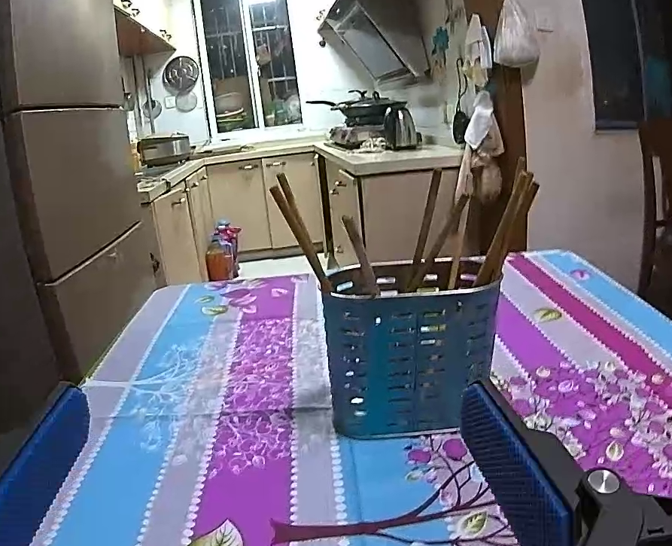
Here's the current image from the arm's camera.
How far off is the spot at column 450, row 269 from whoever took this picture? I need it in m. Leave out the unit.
0.41
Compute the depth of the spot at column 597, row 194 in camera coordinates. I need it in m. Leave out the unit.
1.64
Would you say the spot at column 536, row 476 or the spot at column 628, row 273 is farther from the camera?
spot at column 628, row 273
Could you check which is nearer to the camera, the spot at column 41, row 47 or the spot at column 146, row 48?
spot at column 41, row 47
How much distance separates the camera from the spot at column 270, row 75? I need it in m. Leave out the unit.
3.44
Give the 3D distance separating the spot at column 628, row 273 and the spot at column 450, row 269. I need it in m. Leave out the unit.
1.84
